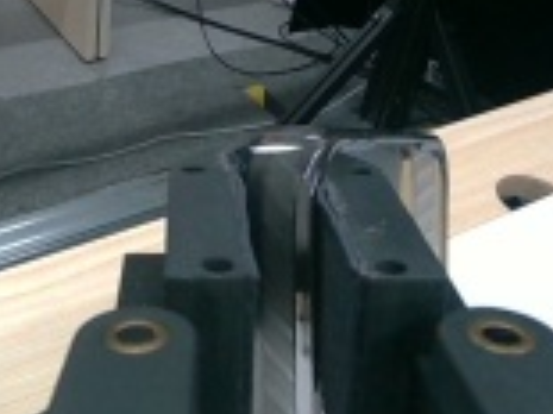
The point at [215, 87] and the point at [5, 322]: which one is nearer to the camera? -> The point at [5, 322]
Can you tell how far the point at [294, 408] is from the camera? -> 98 mm
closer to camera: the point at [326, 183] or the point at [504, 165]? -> The point at [326, 183]
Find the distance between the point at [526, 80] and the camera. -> 1409 mm
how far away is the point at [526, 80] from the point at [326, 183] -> 1396 mm
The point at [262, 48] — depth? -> 1863 mm
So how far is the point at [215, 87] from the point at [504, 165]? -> 1252 mm
